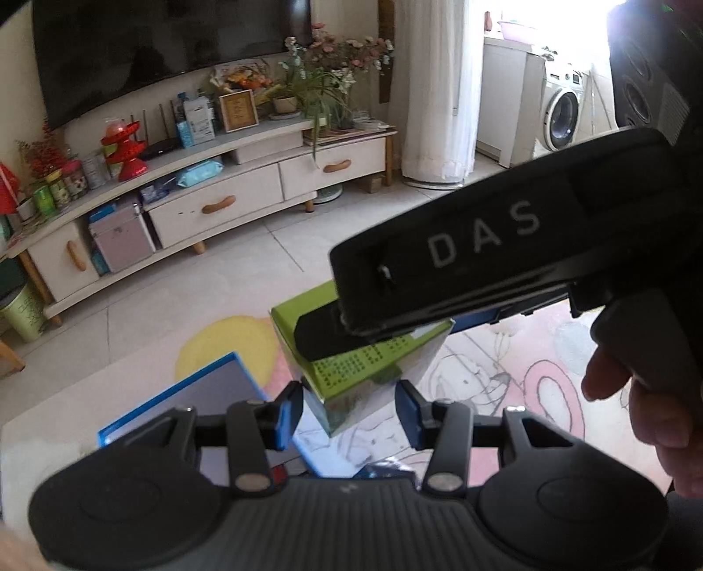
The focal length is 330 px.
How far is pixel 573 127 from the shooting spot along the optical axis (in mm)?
1620

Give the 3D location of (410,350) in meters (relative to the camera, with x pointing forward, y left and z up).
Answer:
(0.131, -0.024, -0.017)

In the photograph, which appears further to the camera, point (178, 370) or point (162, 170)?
point (162, 170)

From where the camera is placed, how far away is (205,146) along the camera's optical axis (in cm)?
107.2

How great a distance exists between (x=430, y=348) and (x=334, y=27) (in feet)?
5.625

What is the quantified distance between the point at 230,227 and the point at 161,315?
18.47 inches

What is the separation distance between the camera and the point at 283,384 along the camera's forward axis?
354mm

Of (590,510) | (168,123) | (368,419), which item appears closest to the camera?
(590,510)

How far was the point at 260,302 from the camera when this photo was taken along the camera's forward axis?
0.443 meters

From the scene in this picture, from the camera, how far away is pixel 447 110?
49.52 inches

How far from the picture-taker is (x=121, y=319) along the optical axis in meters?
1.052

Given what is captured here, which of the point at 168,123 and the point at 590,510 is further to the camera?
the point at 168,123

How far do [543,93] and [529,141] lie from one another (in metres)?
0.343

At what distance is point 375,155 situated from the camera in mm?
1444

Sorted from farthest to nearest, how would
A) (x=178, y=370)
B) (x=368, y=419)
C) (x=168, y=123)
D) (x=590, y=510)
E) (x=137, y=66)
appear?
(x=168, y=123)
(x=137, y=66)
(x=178, y=370)
(x=368, y=419)
(x=590, y=510)

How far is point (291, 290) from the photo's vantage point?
45.9 centimetres

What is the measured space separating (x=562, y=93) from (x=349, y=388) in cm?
221.1

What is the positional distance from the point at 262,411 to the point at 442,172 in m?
1.645

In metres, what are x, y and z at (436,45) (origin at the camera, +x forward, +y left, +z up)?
(1.038, -0.367, 1.129)

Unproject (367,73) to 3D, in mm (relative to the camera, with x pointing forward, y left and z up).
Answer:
(1382, -87, 1214)

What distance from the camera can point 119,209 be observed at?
3.117 feet

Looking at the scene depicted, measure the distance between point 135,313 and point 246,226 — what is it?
24.93 inches

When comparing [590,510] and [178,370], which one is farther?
[178,370]
